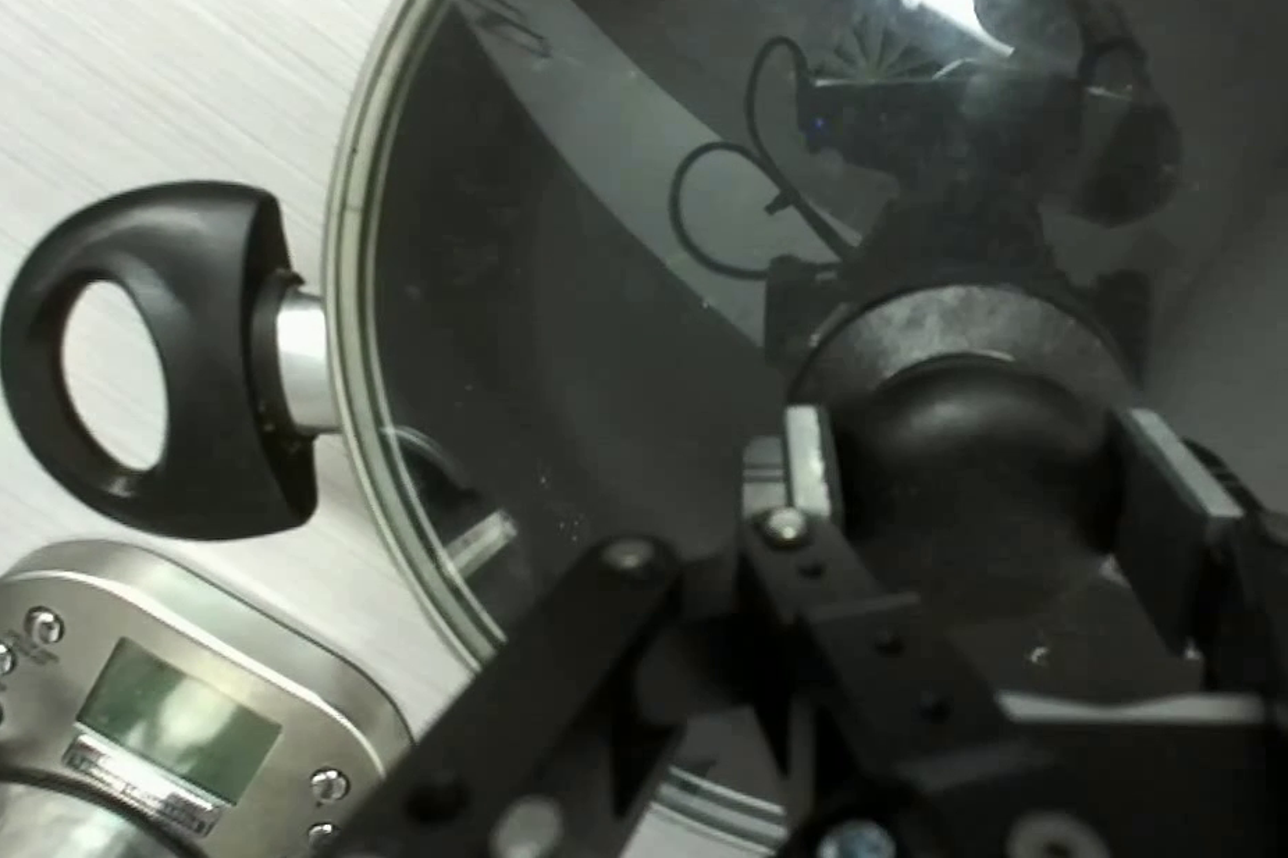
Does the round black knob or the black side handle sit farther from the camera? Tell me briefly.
the black side handle
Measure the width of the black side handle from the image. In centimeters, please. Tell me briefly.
About 7.0 centimetres across.
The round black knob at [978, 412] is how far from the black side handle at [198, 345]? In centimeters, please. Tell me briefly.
About 16.4 centimetres.
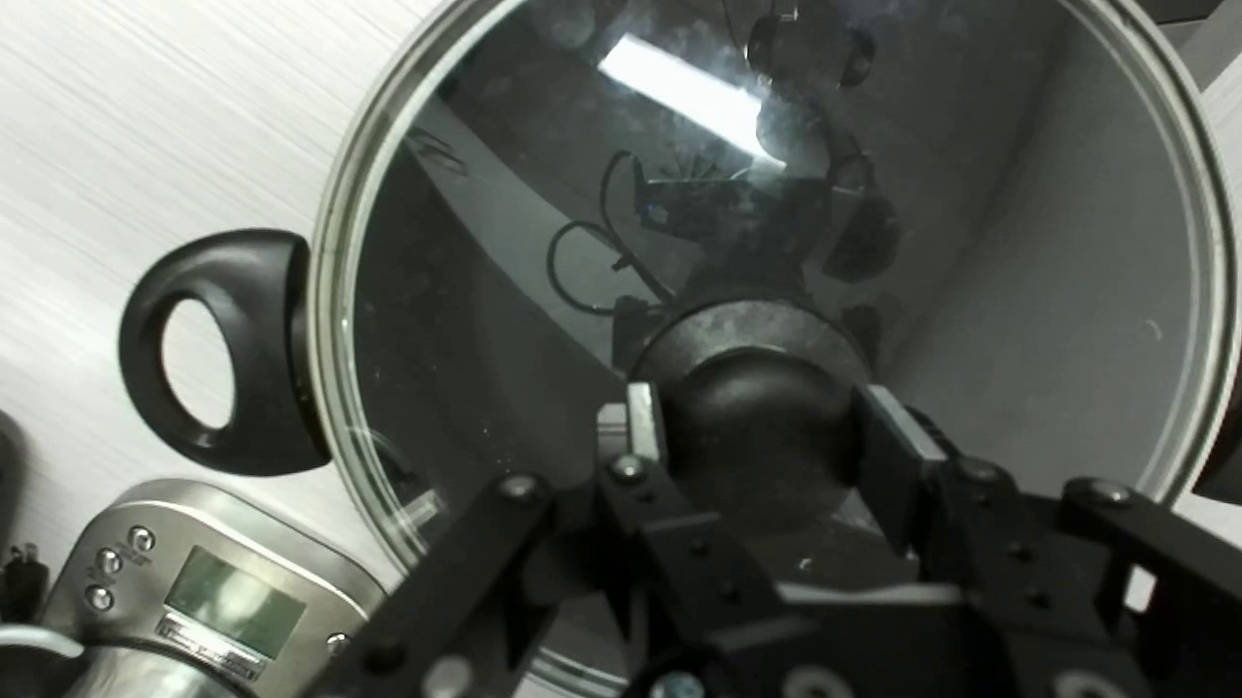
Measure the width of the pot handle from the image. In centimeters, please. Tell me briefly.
About 5.9 centimetres across.
